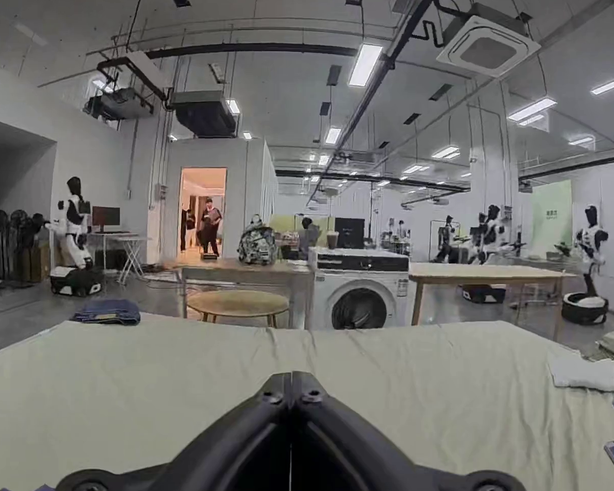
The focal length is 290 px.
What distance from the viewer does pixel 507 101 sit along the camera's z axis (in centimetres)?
595.7

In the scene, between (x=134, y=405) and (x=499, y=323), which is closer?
(x=134, y=405)

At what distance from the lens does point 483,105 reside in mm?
6078

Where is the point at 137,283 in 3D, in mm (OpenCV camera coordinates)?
(-2789, 637, 4218)

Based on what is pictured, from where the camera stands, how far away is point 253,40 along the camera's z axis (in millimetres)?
5264

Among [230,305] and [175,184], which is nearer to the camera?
[230,305]

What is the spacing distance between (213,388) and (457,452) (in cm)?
58.2

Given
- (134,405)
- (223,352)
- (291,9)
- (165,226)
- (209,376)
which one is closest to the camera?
(134,405)

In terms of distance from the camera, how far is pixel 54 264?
370.4 centimetres

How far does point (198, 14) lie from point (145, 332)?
20.873 feet

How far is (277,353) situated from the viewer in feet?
2.998

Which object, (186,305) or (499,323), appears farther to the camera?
(186,305)

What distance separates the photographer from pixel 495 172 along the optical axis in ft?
20.123

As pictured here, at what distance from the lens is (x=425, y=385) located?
2.339 feet

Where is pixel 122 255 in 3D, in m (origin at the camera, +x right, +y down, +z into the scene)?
(-3.651, 0.203, 4.955)

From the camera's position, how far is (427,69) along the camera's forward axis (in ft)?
20.644

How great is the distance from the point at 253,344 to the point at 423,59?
7543 millimetres

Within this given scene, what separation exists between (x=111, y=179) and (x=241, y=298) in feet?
17.090

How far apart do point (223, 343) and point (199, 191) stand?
6.700m

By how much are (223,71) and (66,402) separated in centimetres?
844.8

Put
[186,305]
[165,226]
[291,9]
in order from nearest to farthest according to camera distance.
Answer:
[186,305] → [291,9] → [165,226]

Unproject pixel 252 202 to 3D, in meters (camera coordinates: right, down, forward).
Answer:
(-1.264, -1.025, 6.670)

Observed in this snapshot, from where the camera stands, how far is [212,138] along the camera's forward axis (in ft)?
21.456
